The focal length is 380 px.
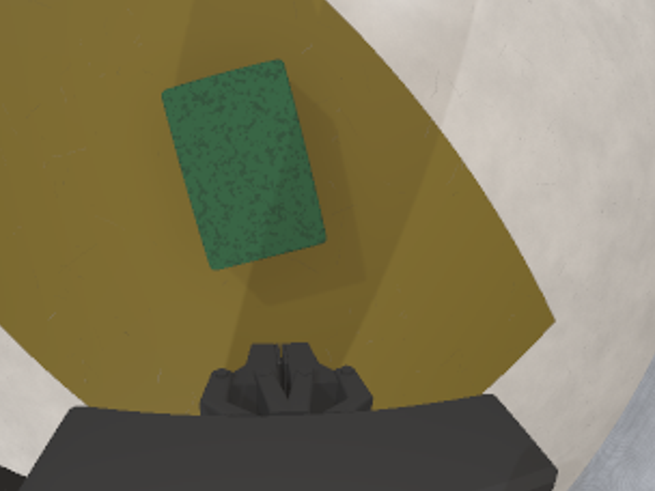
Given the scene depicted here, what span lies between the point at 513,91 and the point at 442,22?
0.242 ft

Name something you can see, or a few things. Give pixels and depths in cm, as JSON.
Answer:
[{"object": "sponge", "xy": [244, 164], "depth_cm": 20.0}]

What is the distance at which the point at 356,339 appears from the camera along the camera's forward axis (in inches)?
10.83

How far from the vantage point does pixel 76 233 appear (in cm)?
21.7

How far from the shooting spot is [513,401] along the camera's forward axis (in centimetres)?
33.2

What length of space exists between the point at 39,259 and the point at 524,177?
1.198 ft

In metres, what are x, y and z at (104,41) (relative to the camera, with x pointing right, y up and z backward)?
(-0.136, 0.131, -0.188)

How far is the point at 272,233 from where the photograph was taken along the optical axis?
0.213m

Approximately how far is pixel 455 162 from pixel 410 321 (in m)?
0.120

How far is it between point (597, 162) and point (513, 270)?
0.429ft

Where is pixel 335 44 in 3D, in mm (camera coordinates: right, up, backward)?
(9, 126, -219)

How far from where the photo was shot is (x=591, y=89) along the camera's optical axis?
26.3cm

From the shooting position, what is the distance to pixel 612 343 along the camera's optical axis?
0.349m

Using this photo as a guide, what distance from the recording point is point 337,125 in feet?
0.763

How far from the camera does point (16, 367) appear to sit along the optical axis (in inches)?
9.08
